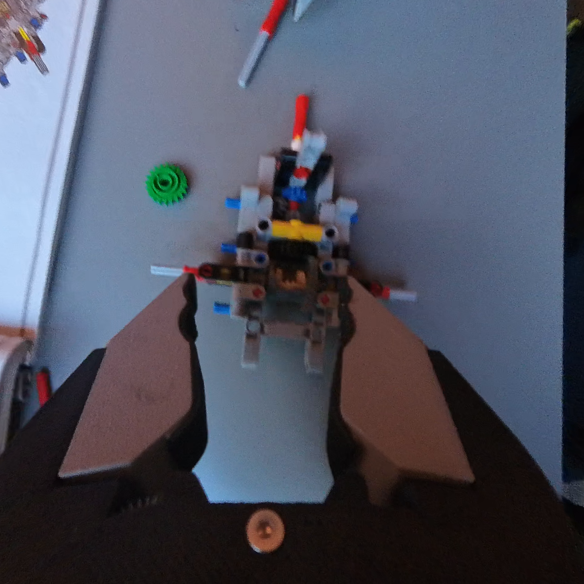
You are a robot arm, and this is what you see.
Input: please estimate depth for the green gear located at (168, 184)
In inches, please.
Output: 6.8 inches
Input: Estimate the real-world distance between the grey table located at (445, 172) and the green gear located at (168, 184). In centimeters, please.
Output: 15.8 centimeters
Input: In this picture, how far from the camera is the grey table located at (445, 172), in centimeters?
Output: 19.8 centimeters
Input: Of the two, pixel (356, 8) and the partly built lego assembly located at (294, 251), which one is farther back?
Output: pixel (356, 8)
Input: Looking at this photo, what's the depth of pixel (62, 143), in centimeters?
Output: 16.4 centimeters
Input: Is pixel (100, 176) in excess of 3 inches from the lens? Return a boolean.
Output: true
